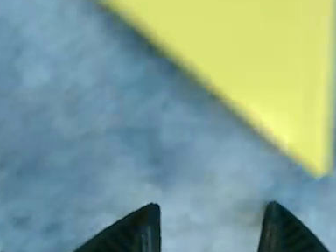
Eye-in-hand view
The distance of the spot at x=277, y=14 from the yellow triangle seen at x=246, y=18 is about 7mm.
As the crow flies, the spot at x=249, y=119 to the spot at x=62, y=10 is 56mm.
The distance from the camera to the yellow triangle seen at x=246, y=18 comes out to 93mm.
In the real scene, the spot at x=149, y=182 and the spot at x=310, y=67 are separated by 59mm, point to point.
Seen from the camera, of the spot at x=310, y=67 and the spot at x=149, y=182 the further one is the spot at x=149, y=182.
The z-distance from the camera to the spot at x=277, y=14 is 91mm.
